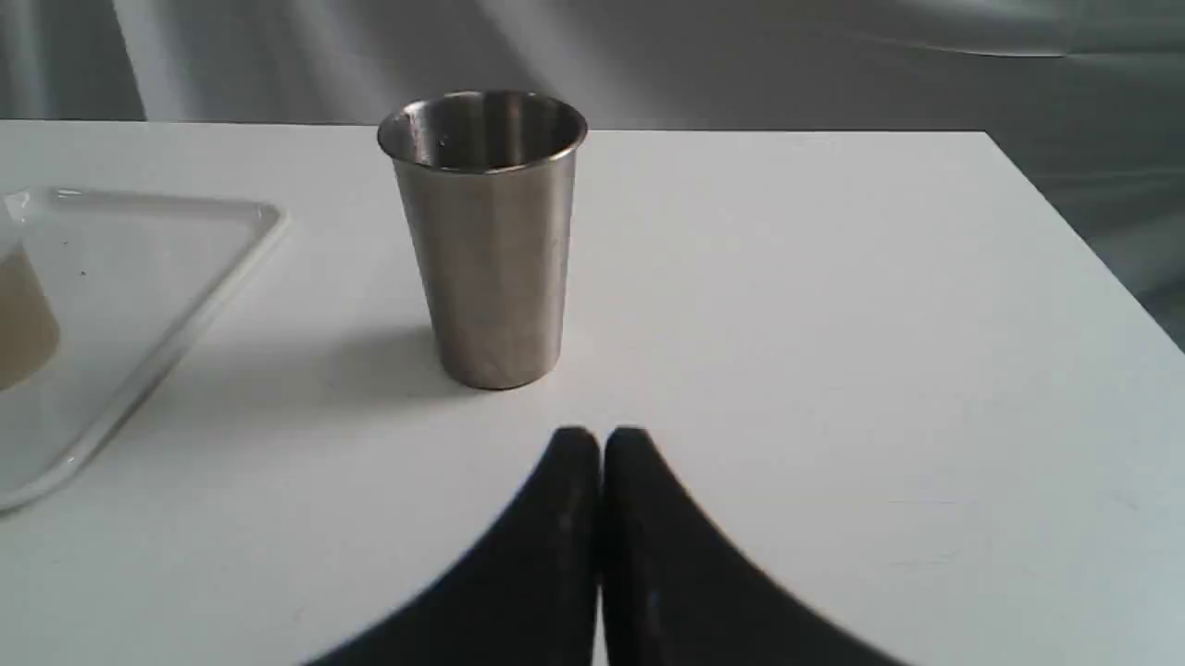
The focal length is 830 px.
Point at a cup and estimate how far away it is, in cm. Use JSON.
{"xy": [479, 144], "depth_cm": 40.0}
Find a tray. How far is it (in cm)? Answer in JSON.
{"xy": [142, 257], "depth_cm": 48.5}
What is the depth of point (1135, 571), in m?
0.330
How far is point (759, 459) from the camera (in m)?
0.373
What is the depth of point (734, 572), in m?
0.078
